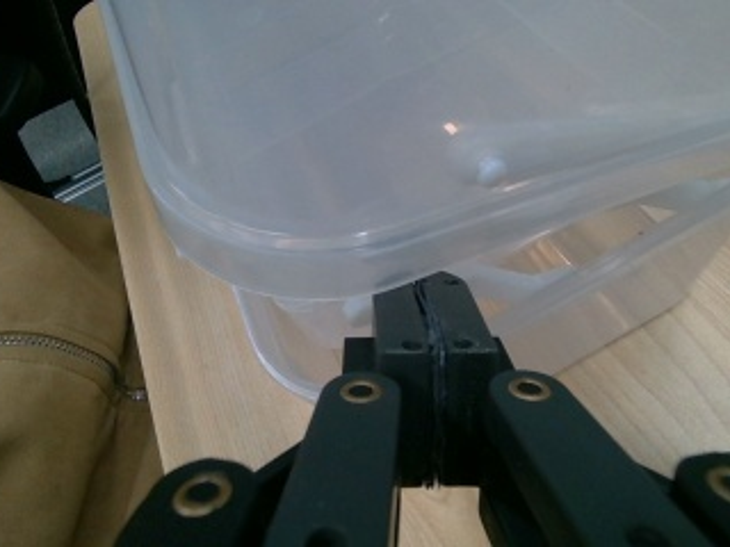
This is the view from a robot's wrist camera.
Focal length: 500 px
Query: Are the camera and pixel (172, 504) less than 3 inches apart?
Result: yes
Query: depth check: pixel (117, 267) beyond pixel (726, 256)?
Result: yes
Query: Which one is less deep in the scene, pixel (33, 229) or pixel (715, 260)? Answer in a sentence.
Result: Pixel (715, 260) is closest.
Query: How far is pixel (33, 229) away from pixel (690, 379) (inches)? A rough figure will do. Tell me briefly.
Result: Approximately 14 inches.
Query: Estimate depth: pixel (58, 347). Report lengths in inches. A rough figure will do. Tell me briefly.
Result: Maybe 10 inches.
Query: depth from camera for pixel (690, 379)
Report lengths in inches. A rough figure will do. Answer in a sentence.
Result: The camera is 8 inches from pixel (690, 379).
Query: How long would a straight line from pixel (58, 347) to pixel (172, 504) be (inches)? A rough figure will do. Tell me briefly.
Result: About 9 inches.
